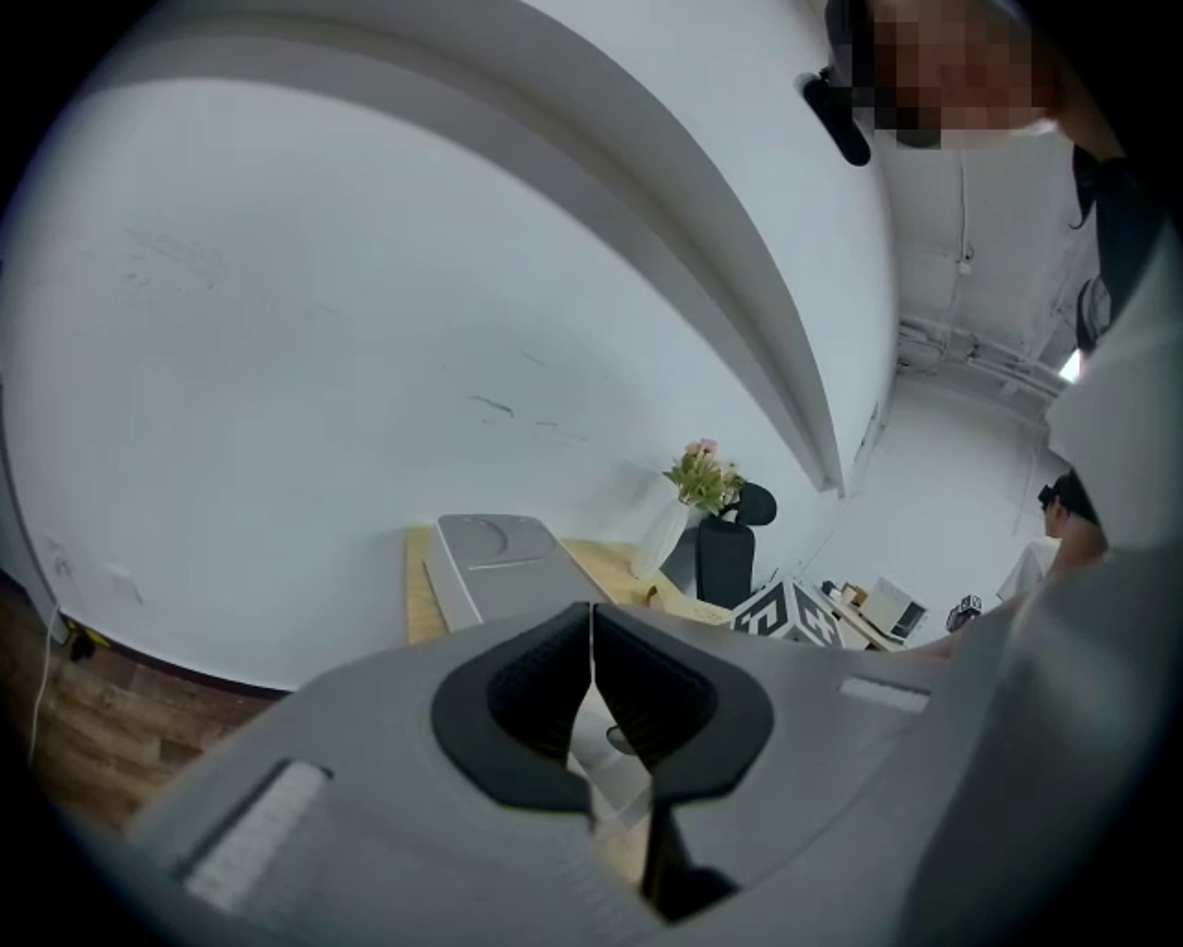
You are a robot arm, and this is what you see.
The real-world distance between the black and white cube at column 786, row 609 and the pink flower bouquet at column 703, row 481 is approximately 18.2 inches.
